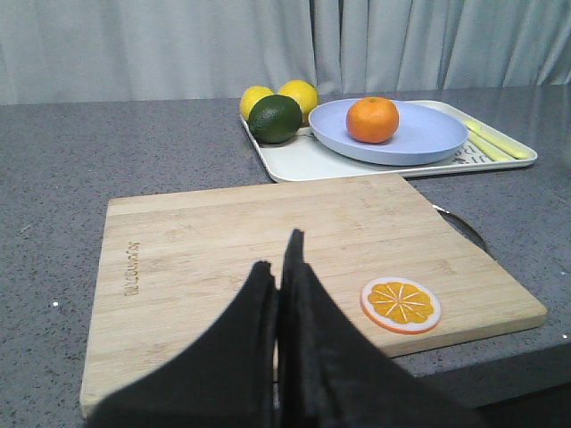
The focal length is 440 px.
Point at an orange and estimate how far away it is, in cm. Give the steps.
Location: (373, 116)
Edges: (346, 119), (398, 119)
Apparent size = 398 − 346 = 52 px
Physical size ≈ 7.0 cm
Distance from the camera = focal length × physical size ÷ apparent size = 440 × 7.0 ÷ 52 = 59.2 cm
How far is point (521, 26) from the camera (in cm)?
90.6
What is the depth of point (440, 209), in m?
0.481
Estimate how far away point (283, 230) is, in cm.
41.4
